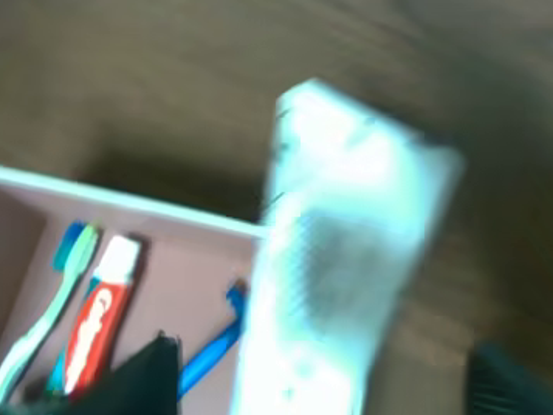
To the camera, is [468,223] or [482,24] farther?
[482,24]

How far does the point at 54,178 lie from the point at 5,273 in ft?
0.22

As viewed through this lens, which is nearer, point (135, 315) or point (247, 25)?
point (135, 315)

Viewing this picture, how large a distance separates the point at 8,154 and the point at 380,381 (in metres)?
0.27

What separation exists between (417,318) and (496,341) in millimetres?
50

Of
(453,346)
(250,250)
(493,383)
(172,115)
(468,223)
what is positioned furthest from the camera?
(172,115)

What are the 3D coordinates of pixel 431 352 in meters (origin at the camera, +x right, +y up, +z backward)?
(0.092, -0.085, -0.291)

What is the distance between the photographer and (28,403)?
28.2 cm

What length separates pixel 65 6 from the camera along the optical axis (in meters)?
0.35

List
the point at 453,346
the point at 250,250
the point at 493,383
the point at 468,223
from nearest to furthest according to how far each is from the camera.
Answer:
the point at 493,383
the point at 250,250
the point at 453,346
the point at 468,223

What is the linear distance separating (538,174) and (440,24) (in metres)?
0.13

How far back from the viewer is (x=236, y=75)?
34.1cm

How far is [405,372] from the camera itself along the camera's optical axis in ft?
0.94

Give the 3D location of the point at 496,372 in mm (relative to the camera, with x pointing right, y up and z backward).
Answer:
(35, -26, -78)

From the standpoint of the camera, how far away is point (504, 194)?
317mm

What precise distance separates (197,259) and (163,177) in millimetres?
58

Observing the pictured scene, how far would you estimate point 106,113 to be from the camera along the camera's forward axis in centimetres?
33.2

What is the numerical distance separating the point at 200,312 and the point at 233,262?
0.110 feet

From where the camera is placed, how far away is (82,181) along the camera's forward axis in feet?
1.05

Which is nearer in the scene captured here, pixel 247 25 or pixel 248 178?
pixel 248 178

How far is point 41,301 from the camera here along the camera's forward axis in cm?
29.9

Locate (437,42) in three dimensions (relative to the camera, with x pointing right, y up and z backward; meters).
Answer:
(0.116, 0.118, -0.348)

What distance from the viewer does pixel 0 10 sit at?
0.35 m
